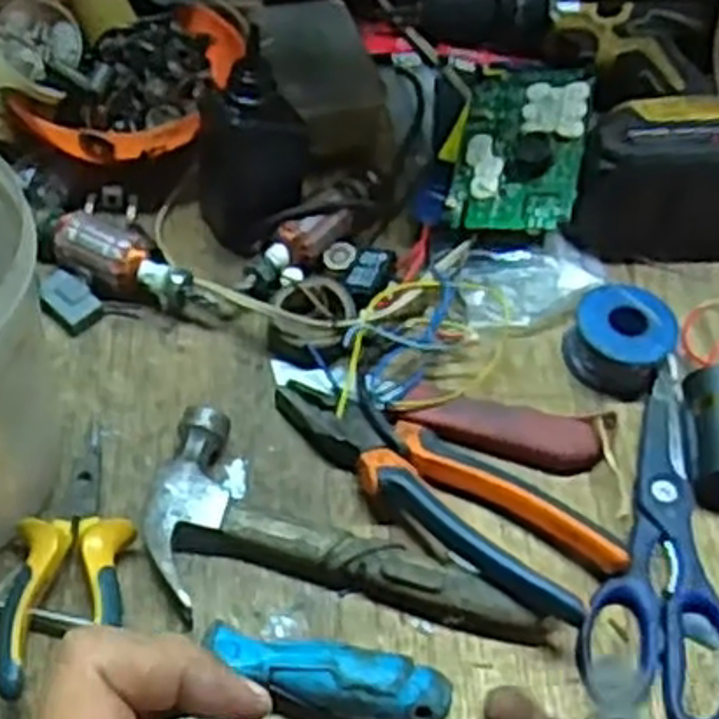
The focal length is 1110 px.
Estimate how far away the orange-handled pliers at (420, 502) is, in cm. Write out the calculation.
Edges: (289, 383), (568, 624)
Real span across the line of sight ≈ 18.6 cm
Span in the image = √((568 − 289)² + (624 − 383)²) = 369 px
Depth = focal length × real span ÷ span in the image = 1110 × 18.6 ÷ 369 = 56.0 cm
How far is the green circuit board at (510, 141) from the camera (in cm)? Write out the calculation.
Edges: (525, 68), (524, 233)
Real span across the line of sight ≈ 9.6 cm
Span in the image = √((525 − 524)² + (233 − 68)²) = 165 px
Depth = focal length × real span ÷ span in the image = 1110 × 9.6 ÷ 165 = 64.6 cm
